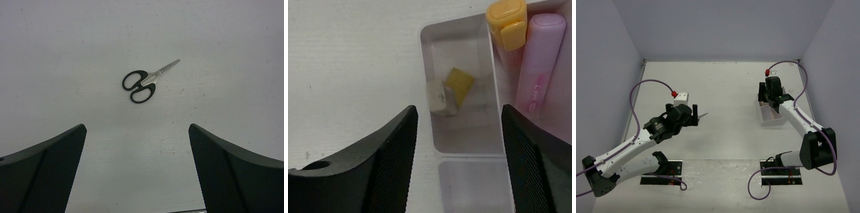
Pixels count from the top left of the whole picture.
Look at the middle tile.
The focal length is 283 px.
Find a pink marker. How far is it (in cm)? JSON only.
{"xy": [541, 62], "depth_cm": 19.7}
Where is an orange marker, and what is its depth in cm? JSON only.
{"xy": [507, 22], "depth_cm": 15.7}
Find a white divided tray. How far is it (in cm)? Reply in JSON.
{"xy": [442, 31], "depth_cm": 21.6}
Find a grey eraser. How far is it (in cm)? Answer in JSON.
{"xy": [440, 97], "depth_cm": 22.5}
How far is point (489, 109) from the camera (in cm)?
26.6
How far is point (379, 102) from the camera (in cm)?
27.0
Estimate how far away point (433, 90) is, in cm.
22.4
